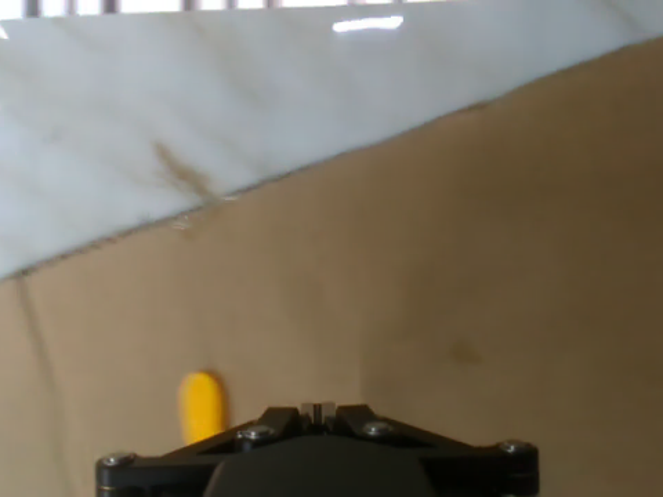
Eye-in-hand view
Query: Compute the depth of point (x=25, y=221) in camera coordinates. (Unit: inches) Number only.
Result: 12.1
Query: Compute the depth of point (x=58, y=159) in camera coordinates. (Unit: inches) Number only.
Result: 11.9
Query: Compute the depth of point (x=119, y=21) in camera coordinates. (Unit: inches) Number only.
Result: 11.7
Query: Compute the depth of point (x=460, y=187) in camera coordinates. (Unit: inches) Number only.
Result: 11.1
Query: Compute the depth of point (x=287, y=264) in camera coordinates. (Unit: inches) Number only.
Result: 11.4
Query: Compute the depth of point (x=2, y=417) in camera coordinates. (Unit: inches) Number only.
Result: 12.1
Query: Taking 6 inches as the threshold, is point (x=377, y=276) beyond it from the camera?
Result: yep
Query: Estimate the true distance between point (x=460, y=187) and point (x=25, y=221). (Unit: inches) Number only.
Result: 8.3
